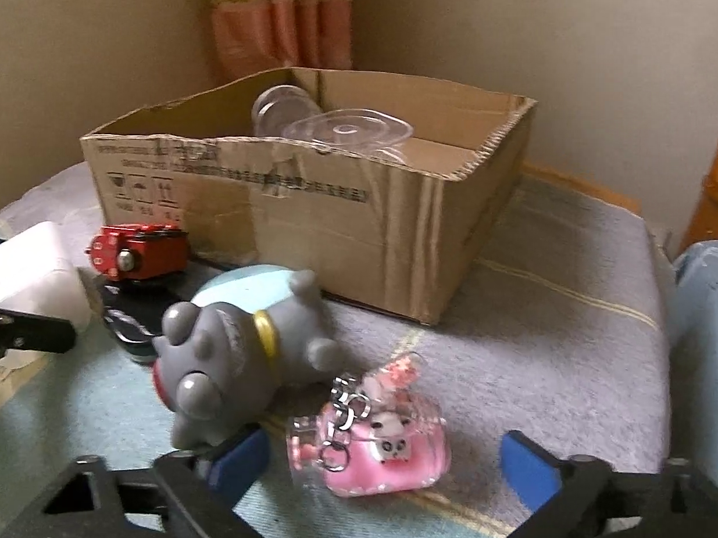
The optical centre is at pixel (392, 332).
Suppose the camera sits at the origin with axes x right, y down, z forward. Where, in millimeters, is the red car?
(-128, -39, 183)
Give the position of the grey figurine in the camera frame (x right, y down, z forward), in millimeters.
(-53, 10, 137)
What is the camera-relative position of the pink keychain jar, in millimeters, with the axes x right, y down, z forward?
(-3, 33, 131)
